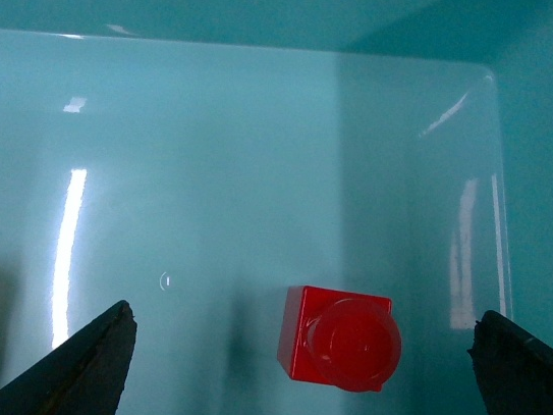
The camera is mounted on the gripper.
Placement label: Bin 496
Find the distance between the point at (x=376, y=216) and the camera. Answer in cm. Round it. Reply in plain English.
In this image, the depth of the point at (x=376, y=216) is roughly 18 cm.

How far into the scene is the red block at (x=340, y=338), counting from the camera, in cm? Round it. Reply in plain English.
Relative to the camera, the red block at (x=340, y=338) sits at a depth of 12 cm.

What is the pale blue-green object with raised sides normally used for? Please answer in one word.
Storage

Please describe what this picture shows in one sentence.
A small, glossy red object with a square body and a round part rests inside a smooth, pale blue-green container, with dark gripper fingers visible at the lower edges.

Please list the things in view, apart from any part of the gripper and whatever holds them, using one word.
Block

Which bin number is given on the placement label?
The placement label gives bin number 496.

